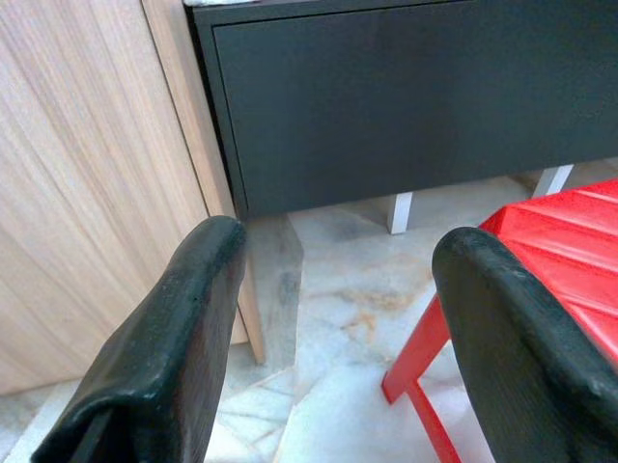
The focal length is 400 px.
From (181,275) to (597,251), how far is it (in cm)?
39.4

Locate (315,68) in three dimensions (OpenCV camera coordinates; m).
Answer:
(0.005, -0.223, 0.547)

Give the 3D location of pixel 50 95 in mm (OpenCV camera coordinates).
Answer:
(-221, -113, 333)

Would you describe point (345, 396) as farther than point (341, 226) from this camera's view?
No

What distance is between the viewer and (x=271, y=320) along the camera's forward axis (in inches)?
32.86

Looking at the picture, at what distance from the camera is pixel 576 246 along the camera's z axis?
355 mm

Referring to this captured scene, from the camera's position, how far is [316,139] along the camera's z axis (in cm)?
62.7

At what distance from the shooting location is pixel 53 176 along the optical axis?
38.6cm

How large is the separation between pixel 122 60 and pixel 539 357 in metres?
0.364

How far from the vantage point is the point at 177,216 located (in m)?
0.457

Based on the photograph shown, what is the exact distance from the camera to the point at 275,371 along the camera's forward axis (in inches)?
29.71

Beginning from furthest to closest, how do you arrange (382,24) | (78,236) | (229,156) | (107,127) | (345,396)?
(345,396) > (229,156) > (382,24) > (78,236) > (107,127)

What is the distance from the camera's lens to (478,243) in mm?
89

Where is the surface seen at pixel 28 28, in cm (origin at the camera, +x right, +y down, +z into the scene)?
(-21.2, -15.1, 29.7)

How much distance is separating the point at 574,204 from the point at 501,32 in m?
0.317

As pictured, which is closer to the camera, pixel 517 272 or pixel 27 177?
pixel 517 272

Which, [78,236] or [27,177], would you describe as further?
[78,236]

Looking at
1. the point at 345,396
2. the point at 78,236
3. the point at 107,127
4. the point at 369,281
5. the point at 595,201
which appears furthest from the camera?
the point at 369,281

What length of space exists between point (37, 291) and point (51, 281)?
0.029 meters

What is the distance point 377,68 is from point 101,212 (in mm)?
412

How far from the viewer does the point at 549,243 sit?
35.9 centimetres

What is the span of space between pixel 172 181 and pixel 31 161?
12.6 centimetres

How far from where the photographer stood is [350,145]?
0.649m
